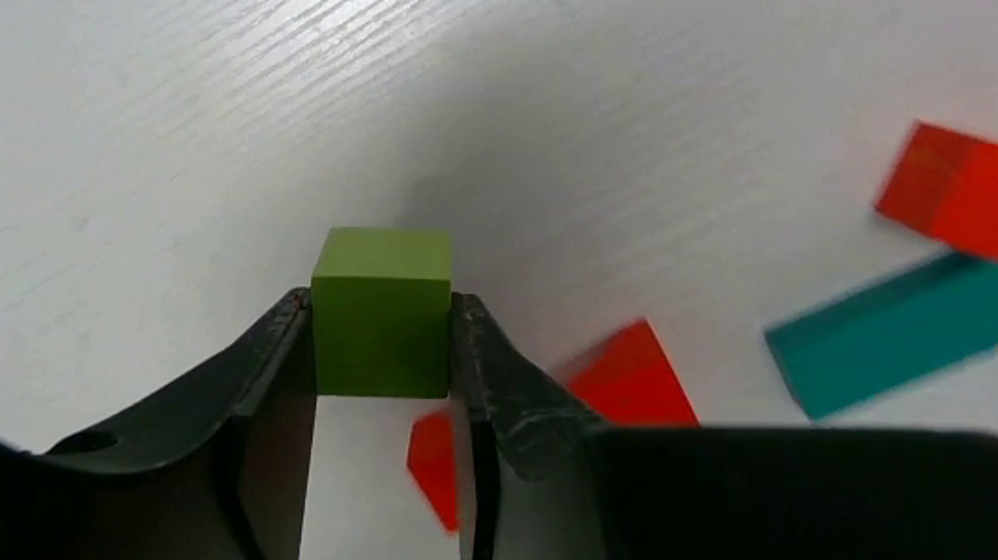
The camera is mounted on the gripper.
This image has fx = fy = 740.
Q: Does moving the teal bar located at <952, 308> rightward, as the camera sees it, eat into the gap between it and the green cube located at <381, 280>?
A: no
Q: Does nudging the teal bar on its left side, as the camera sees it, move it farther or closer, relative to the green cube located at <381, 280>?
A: farther
